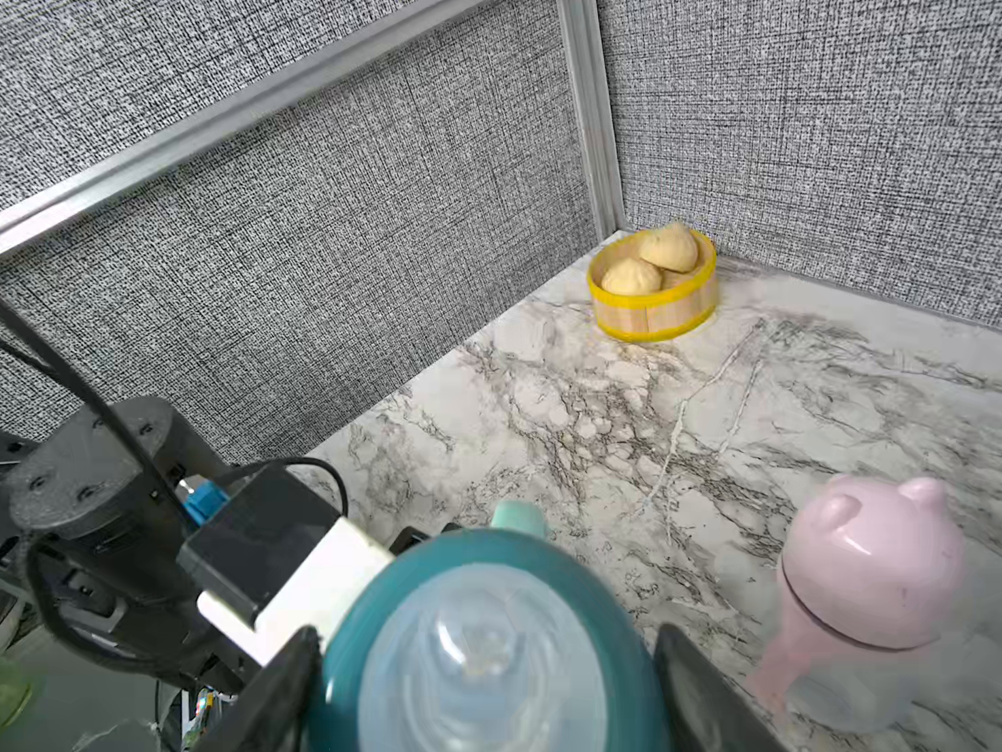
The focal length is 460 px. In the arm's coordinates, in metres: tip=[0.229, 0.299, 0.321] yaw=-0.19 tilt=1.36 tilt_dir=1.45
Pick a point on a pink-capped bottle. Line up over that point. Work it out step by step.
Pink-capped bottle: pixel (869, 566)
Going straight down, the gripper lands at: (491, 657)
Offset right in the image ≈ 0.130 m
Offset up in the image ≈ 0.070 m
Image right, in the arm's axes = (cos(yaw), sin(yaw)) = (cos(-0.19), sin(-0.19)) = (0.982, -0.189)
Image up, in the arm's axes = (-sin(yaw), cos(yaw)) = (0.189, 0.982)
Move = offset right * image right + offset up * image up = 0.130 * (0.982, -0.189) + 0.070 * (0.189, 0.982) = (0.141, 0.044) m
Goal = tip + move = (0.229, 0.299) + (0.141, 0.044) = (0.370, 0.343) m
Length of the move = sqrt(0.141^2 + 0.044^2) = 0.148 m
Lined up before moving (within 0.02 m)? 0.148 >= 0.02, so no
